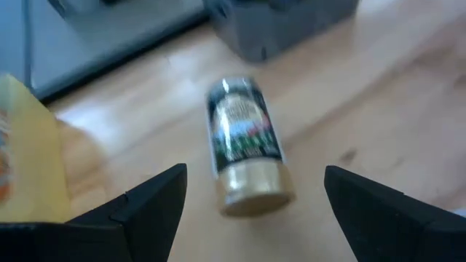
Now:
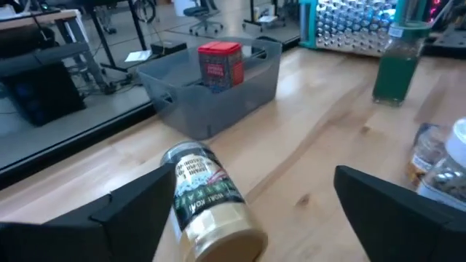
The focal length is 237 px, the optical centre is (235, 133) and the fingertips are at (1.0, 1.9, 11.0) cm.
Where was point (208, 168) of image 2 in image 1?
[251, 116]
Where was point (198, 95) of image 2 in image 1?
[254, 13]
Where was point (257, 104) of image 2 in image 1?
[331, 19]
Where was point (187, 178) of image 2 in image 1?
[228, 125]
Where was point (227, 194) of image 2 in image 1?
[264, 148]
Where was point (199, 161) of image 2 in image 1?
[243, 105]
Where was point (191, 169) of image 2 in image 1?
[234, 115]
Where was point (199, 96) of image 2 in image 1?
[255, 14]
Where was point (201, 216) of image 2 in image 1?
[236, 167]
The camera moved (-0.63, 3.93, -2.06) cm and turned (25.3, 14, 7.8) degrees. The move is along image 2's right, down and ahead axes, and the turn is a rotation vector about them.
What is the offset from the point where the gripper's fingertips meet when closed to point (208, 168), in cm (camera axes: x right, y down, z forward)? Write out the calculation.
Same point in image 1: (251, 116)
Lens distortion: small
Without the rotation = (251, 116) rotated by (-25.3, -14, -7.8) degrees = (196, 228)
Disparity in y = 228 - 168 = 60 px
Pixels from centre = 228 - 133 = 95 px
Depth = (focal length * move down - pixels from centre * move ahead) / disparity = (237 * 3.93 - 95 * (-2.06)) / 60 = (931.41 - (-195.7)) / 60 = 1127.11 / 60 = 18.8 cm
Right of the camera = (x - centre x) * depth / focal length = (208 - 235) * 18.8 / 237 = -2.1 cm
Down from the camera = (y - centre y) * depth / focal length = (168 - 133) * 18.8 / 237 = 2.8 cm
From the fingertips = (right, down, depth) - fingertips = (-2.1, 2.8, 18.8) - (1.0, 1.9, 11.0) = (-3.1, 0.9, 7.8) cm
Between the fingers? no
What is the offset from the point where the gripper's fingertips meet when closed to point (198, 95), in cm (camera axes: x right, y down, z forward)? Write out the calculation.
Same point in image 1: (254, 13)
Lens distortion: small
Without the rotation = (254, 13) rotated by (-25.3, -14, -7.8) degrees = (188, 128)
Disparity in y = 128 - 95 = 33 px
Pixels from centre = 128 - 133 = -5 px
Depth = (focal length * move down - pixels from centre * move ahead) / disparity = (237 * 3.93 - (-5) * (-2.06)) / 33 = (931.41 - 10.3) / 33 = 921.11 / 33 = 27.9 cm
Right of the camera = (x - centre x) * depth / focal length = (198 - 235) * 27.9 / 237 = -4.4 cm
Down from the camera = (y - centre y) * depth / focal length = (95 - 133) * 27.9 / 237 = -4.5 cm
From the fingertips = (right, down, depth) - fingertips = (-4.4, -4.5, 27.9) - (1.0, 1.9, 11.0) = (-5.4, -6.4, 16.9) cm
Between the fingers? no
